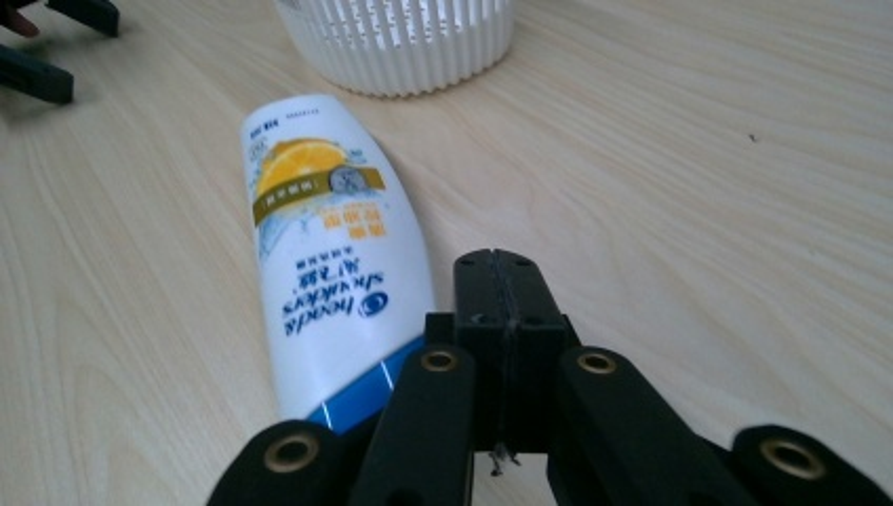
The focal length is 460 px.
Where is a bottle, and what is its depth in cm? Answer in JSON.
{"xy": [327, 247], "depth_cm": 15.1}
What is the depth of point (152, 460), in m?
0.153
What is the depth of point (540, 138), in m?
0.219
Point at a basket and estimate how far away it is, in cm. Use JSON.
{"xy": [401, 36], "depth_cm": 21.7}
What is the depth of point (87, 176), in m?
0.249
